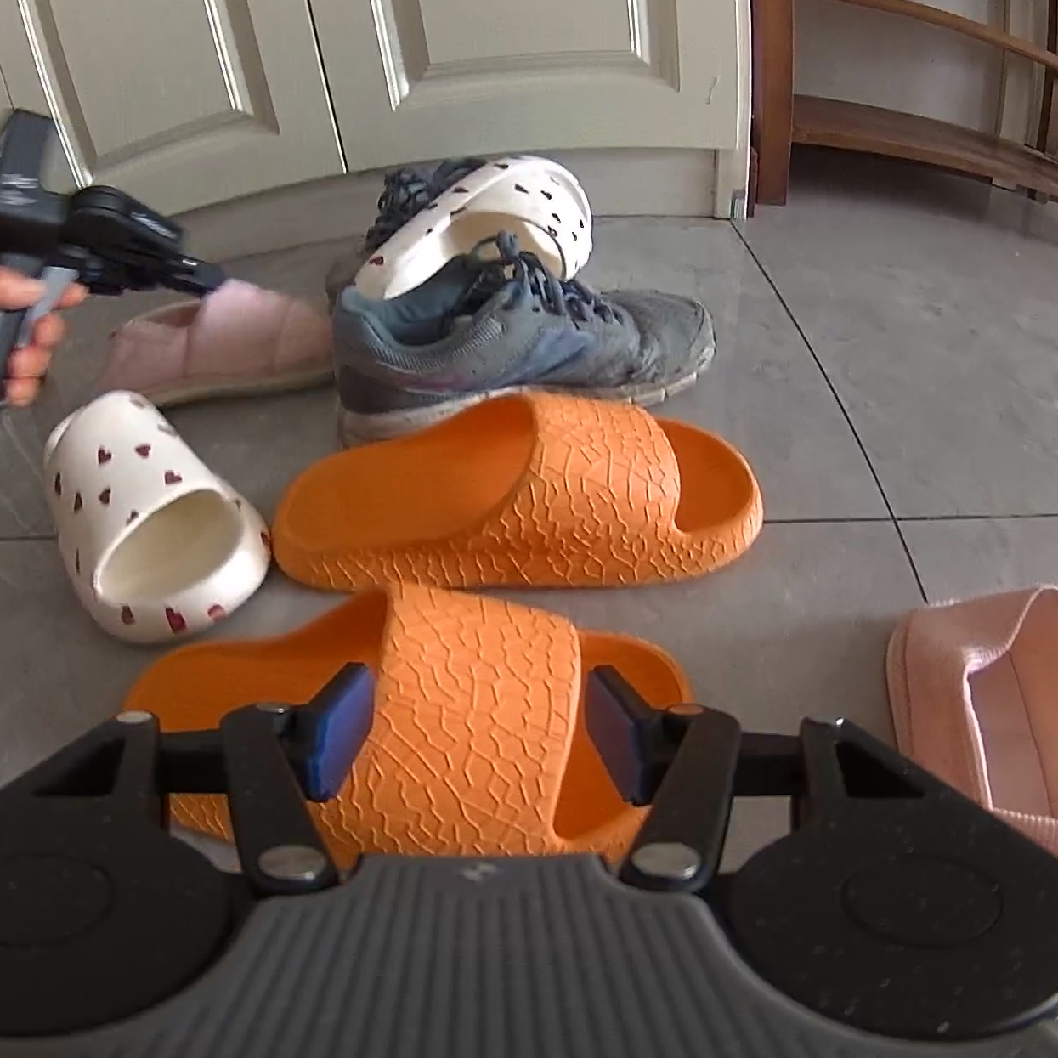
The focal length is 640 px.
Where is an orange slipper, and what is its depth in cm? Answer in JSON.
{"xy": [532, 488], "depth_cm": 26.8}
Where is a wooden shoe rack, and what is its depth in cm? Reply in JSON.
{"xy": [787, 120], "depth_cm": 52.6}
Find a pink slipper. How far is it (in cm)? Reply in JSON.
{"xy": [1004, 698], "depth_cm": 20.6}
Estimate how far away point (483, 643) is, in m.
0.218
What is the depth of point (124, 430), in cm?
30.8
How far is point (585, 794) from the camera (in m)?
0.207
